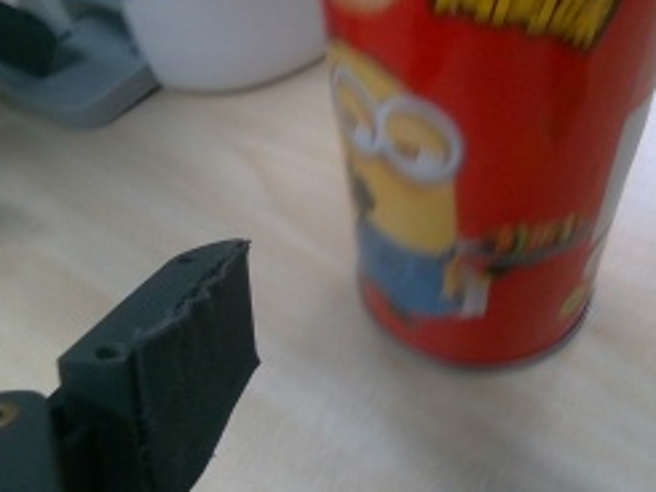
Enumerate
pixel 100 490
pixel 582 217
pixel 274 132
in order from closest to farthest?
1. pixel 100 490
2. pixel 582 217
3. pixel 274 132

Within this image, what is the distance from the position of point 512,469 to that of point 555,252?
0.175ft

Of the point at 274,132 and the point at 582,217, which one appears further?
the point at 274,132

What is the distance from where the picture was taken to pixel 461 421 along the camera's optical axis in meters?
0.14

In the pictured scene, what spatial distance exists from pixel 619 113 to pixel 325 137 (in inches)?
5.36

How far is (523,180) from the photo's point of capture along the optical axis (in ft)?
0.33

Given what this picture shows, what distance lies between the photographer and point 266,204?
0.654ft

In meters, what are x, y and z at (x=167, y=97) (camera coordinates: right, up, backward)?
(-0.064, 0.061, -0.248)

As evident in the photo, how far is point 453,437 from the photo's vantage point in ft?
0.45

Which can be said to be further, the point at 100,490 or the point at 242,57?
the point at 242,57

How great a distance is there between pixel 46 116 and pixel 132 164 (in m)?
0.05

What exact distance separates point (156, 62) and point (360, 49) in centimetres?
16.3

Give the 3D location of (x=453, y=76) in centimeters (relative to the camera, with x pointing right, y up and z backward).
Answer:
(2.0, 2.7, -8.8)

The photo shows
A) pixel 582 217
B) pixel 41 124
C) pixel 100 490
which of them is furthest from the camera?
pixel 41 124

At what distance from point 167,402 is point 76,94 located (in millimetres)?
198

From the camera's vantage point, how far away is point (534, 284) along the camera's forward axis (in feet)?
0.40

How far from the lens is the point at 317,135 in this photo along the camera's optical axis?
22.1 centimetres

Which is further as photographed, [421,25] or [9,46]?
[9,46]

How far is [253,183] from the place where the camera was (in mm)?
207

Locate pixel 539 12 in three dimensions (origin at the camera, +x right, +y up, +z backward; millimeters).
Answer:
(30, 33, -77)

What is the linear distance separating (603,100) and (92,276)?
0.15m

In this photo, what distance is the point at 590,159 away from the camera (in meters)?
0.10

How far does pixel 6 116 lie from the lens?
252mm
